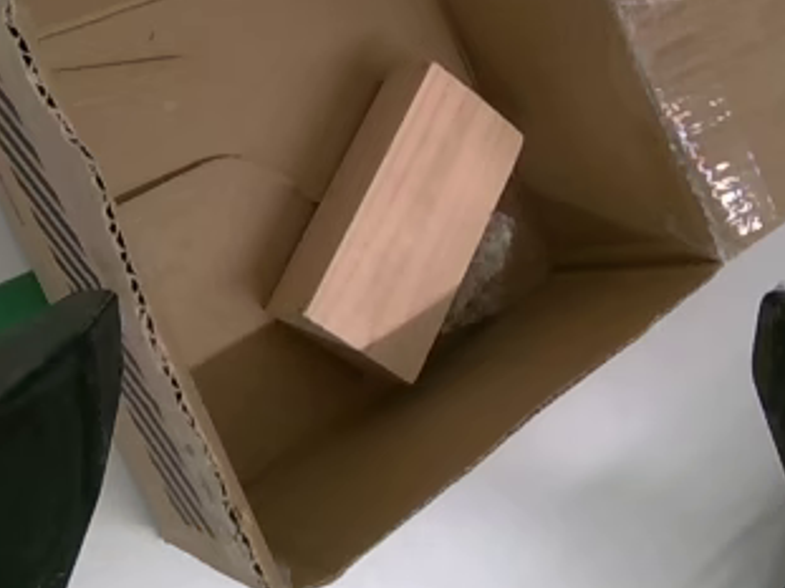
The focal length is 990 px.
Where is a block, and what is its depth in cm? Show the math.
Location: (377, 268)
Opposite edges: (338, 350), (468, 90)
Size in pixels = √((468 − 338)² + (350 − 90)²) = 291 px
Real size ≈ 12.7 cm
Distance = focal length × real size / size in pixels = 990 × 12.7 / 291 = 43.2 cm
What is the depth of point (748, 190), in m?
0.410
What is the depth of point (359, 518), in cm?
33.1
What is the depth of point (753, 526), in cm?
56.0
